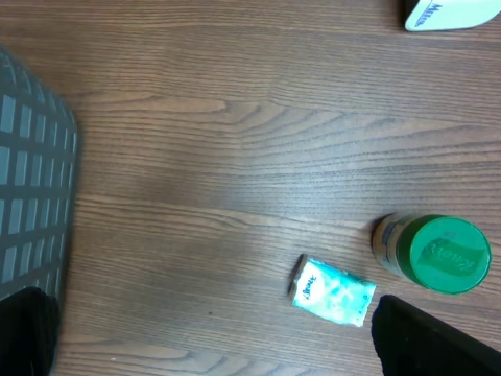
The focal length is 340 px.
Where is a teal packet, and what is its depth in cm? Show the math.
Location: (330, 292)
Opposite edges: (293, 277), (367, 308)
Size in pixels = sqrt((367 - 293)^2 + (308 - 277)^2) = 80 px
True size: about 7.8 cm
Distance = focal length * true size / size in pixels = 340 * 7.8 / 80 = 33.1 cm
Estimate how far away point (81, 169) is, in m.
0.397
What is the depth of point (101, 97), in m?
0.397
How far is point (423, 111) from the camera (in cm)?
36.8
